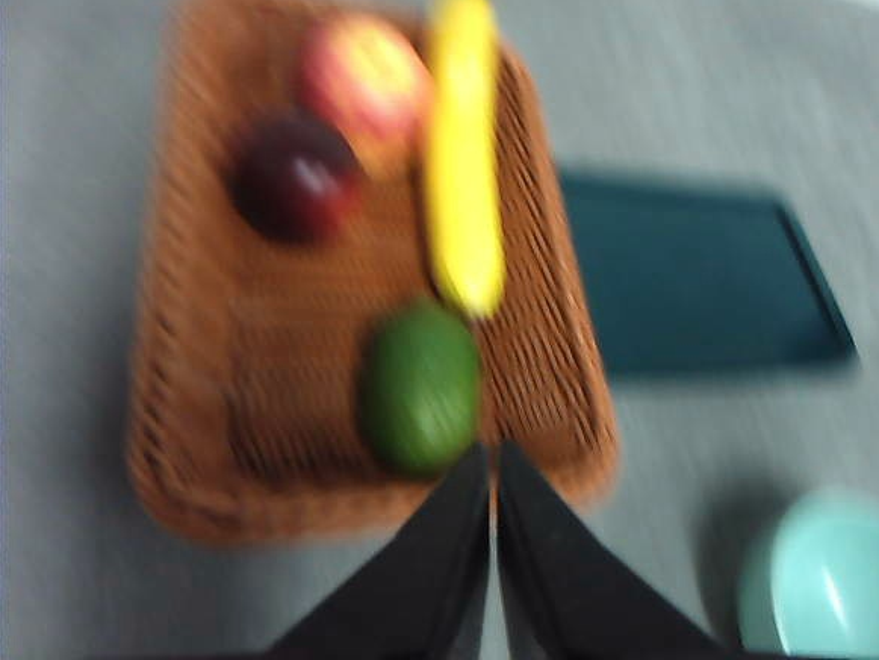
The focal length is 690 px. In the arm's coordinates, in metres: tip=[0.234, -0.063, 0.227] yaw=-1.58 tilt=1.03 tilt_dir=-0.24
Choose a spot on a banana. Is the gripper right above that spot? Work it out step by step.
Banana: at (463, 227)
Spot straight below the gripper: (319, 654)
Gap right in the image ≈ 0.038 m
Gap up in the image ≈ 0.195 m
Image right, in the arm's axes = (cos(yaw), sin(yaw)) = (cos(-1.58), sin(-1.58)) = (-0.009, -1.000)
Image up, in the arm's axes = (-sin(yaw), cos(yaw)) = (1.000, -0.009)
Move = gap right * image right + gap up * image up = 0.038 * (-0.009, -1.000) + 0.195 * (1.000, -0.009) = (0.195, -0.040) m
Goal = tip + move = (0.234, -0.063) + (0.195, -0.040) = (0.429, -0.103) m
Distance to move = sqrt(0.195^2 + (-0.040)^2) = 0.199 m
Lined up (within 0.02 m)? 0.199 >= 0.02, so no
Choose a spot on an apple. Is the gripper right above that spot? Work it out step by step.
Apple: at (298, 179)
Spot straight below the gripper: (319, 654)
Gap right in the image ≈ -0.048 m
Gap up in the image ≈ 0.182 m
Image right, in the arm's axes = (cos(yaw), sin(yaw)) = (cos(-1.58), sin(-1.58)) = (-0.009, -1.000)
Image up, in the arm's axes = (-sin(yaw), cos(yaw)) = (1.000, -0.009)
Move = gap right * image right + gap up * image up = -0.048 * (-0.009, -1.000) + 0.182 * (1.000, -0.009) = (0.182, 0.046) m
Goal = tip + move = (0.234, -0.063) + (0.182, 0.046) = (0.416, -0.017) m
Distance to move = sqrt(0.182^2 + 0.046^2) = 0.188 m
Lined up (within 0.02 m)? 0.188 >= 0.02, so no
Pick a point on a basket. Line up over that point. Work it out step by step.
Basket: at (248, 454)
Spot straight below the gripper: (319, 654)
Gap right in the image ≈ -0.044 m
Gap up in the image ≈ 0.074 m
Image right, in the arm's axes = (cos(yaw), sin(yaw)) = (cos(-1.58), sin(-1.58)) = (-0.009, -1.000)
Image up, in the arm's axes = (-sin(yaw), cos(yaw)) = (1.000, -0.009)
Move = gap right * image right + gap up * image up = -0.044 * (-0.009, -1.000) + 0.074 * (1.000, -0.009) = (0.074, 0.043) m
Goal = tip + move = (0.234, -0.063) + (0.074, 0.043) = (0.308, -0.020) m
Distance to move = sqrt(0.074^2 + 0.043^2) = 0.086 m
Lined up to begin with (within 0.02 m)? 0.086 >= 0.02, so no
